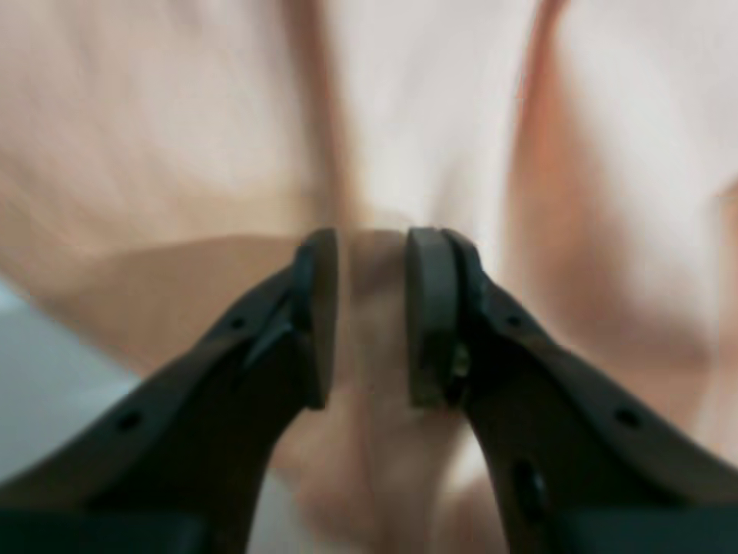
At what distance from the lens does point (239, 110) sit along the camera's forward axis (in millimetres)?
129

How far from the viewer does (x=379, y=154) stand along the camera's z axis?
11.5 cm

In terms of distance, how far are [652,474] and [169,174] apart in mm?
139

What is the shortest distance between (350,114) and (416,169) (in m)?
0.023

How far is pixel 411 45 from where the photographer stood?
11.8cm

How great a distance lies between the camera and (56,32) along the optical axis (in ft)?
0.417

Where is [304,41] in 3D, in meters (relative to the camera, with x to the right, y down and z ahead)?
(-0.019, -0.069, 0.124)

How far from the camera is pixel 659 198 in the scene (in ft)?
0.391

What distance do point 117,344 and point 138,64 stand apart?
0.288ft

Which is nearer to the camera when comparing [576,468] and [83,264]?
[576,468]

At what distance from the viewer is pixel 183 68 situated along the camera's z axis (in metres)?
0.128

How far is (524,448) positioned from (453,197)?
6.9cm

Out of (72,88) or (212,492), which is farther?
(72,88)

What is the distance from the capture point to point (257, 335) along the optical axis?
8.2 centimetres

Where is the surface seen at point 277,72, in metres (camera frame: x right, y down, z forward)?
(-0.027, -0.061, 0.127)

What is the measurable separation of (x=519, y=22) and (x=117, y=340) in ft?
0.518

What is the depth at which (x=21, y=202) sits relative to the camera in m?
0.134

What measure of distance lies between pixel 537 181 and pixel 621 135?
0.026 metres

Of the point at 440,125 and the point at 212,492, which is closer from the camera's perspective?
the point at 212,492

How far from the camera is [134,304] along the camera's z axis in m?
0.137

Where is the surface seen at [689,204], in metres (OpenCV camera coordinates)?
(0.096, -0.022, 0.121)
